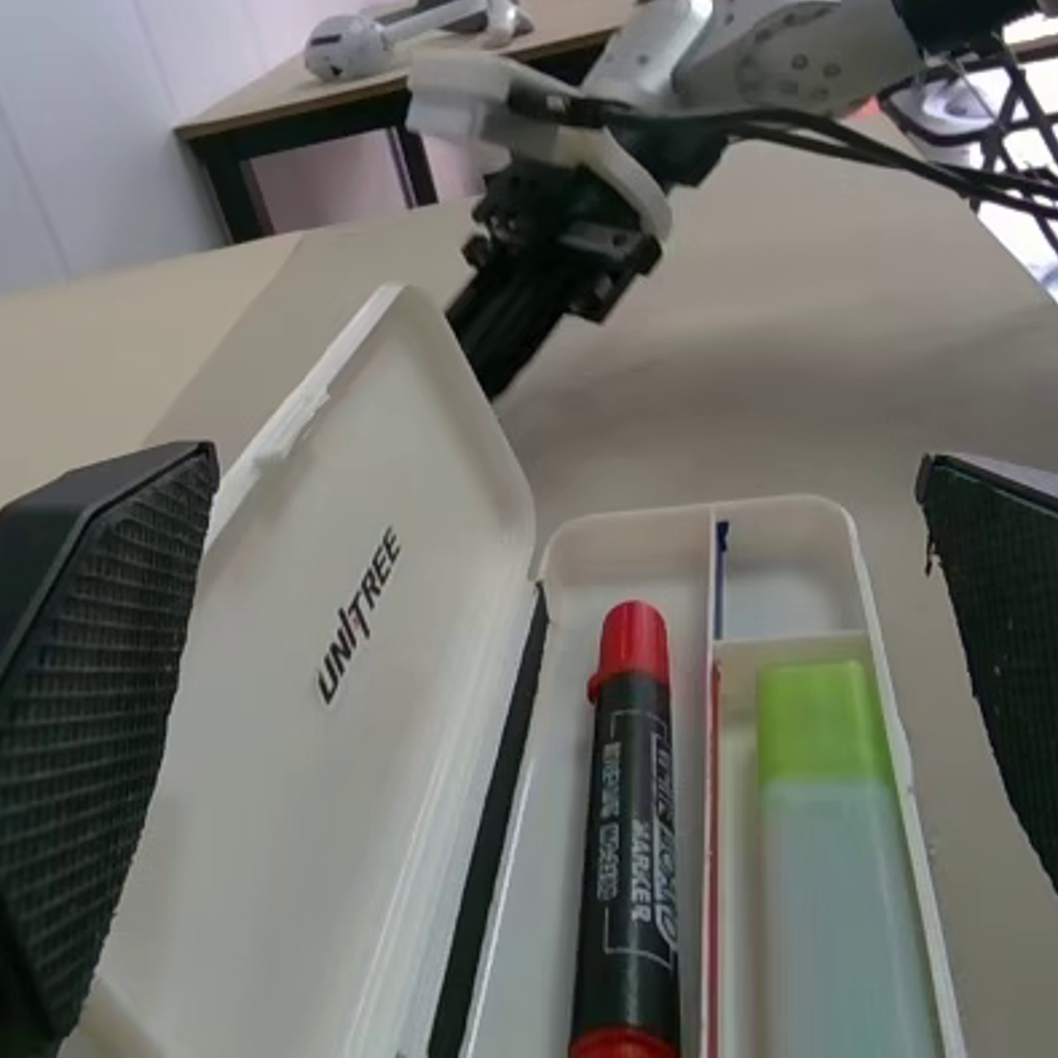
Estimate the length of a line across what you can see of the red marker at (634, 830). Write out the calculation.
Real span ≈ 1.7 cm
Edges: (587, 830), (673, 830)
Span in pixels = 673 − 587 = 86 px
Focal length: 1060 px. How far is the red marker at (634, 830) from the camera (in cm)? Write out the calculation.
Depth = focal length × real span / span in pixels = 1060 × 1.7 / 86 = 21.0 cm
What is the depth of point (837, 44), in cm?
35.4
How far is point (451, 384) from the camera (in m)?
0.300
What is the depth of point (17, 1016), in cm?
6.5
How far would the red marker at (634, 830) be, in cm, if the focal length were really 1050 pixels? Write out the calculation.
Depth = focal length × real span / span in pixels = 1050 × 1.7 / 86 = 20.8 cm
